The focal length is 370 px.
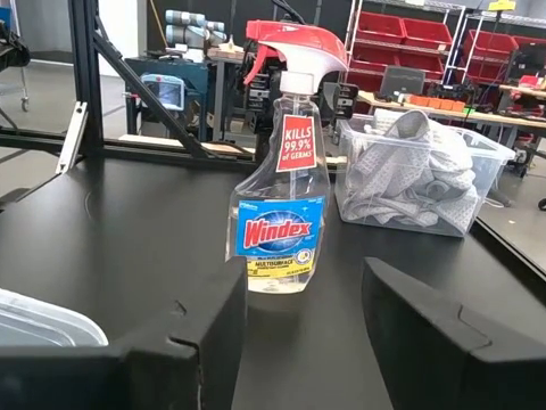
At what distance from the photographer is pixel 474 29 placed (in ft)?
14.74

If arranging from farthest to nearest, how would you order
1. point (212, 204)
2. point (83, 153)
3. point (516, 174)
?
point (516, 174), point (83, 153), point (212, 204)

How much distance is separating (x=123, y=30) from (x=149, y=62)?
1.78 metres

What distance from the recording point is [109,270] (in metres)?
0.41

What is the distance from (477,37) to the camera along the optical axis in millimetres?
4420

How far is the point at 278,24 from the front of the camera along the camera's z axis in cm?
31.4

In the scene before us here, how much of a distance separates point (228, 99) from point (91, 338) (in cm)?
298.1

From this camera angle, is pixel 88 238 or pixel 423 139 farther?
pixel 423 139

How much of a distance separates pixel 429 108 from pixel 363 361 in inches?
124.00

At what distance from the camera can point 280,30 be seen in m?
0.31

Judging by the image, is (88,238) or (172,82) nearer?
(88,238)

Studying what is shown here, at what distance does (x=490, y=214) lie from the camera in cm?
311.9

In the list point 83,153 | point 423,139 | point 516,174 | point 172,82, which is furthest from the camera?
point 516,174

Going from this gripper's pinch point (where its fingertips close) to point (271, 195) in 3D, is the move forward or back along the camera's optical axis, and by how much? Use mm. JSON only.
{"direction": "forward", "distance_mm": 254}

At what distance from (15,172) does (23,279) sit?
303.9 centimetres

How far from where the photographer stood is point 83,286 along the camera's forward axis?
38.1 centimetres

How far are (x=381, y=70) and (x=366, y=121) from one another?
14.353 feet

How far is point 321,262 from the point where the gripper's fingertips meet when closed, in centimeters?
38.2

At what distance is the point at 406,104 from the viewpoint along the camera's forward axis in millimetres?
3146

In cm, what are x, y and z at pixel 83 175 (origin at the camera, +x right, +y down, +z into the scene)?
(-33.4, -5.1, 64.4)

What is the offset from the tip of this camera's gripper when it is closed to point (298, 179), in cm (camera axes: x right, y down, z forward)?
(1.4, -4.4, 24.8)

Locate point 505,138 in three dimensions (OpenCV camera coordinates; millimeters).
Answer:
(2266, -649, 3561)

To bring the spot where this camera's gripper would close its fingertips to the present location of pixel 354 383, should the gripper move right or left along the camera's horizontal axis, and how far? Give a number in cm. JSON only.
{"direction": "right", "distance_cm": 5.9}

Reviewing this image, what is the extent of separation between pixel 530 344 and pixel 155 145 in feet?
2.68

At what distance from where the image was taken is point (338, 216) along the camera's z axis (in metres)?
0.62

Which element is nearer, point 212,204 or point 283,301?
point 283,301

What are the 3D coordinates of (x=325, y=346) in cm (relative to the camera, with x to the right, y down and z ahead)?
(5.0, 13.5, 34.8)
